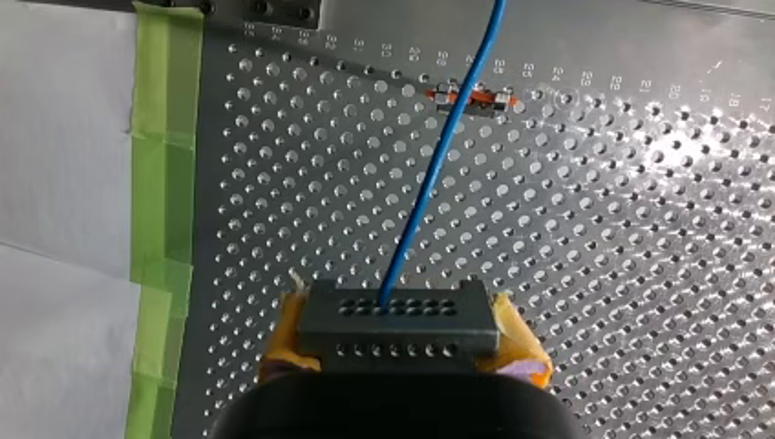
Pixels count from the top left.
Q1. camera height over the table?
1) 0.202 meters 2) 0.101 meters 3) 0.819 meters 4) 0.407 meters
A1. 4) 0.407 meters

